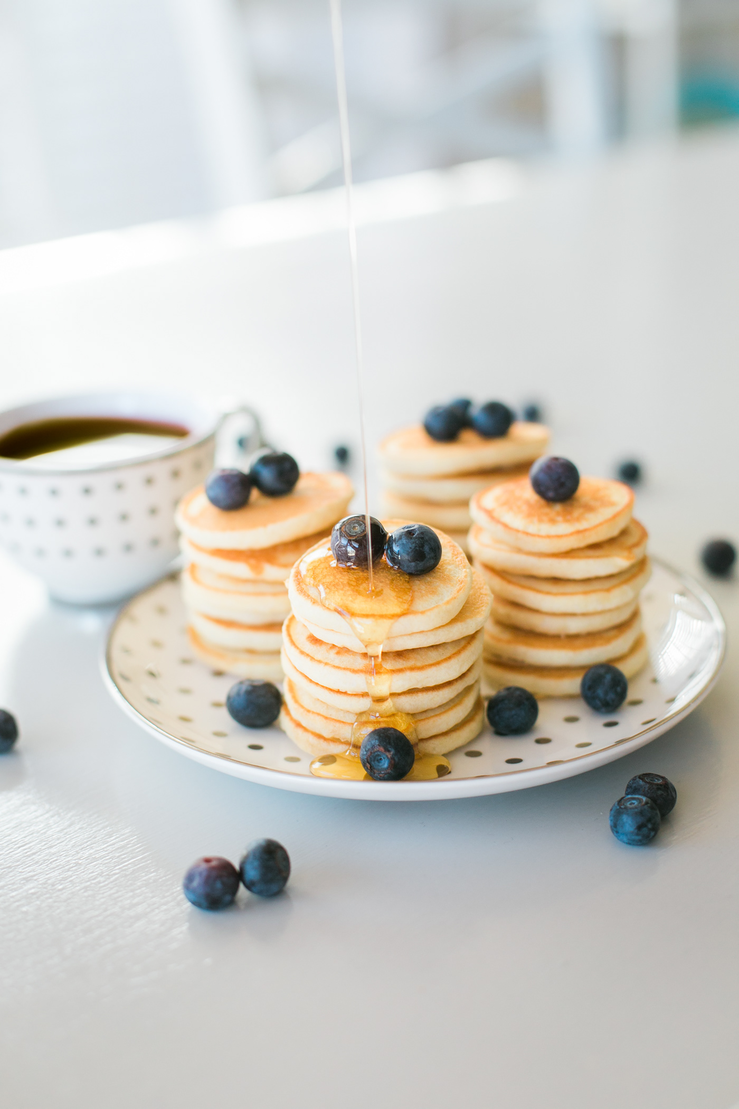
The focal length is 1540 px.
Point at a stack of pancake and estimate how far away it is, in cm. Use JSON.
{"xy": [407, 658], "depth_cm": 44.6}
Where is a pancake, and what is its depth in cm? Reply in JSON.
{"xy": [423, 746], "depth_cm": 45.2}
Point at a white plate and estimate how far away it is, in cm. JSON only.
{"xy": [475, 766], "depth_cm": 45.0}
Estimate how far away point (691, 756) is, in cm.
45.5
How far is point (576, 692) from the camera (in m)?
0.48
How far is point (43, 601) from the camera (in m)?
0.58
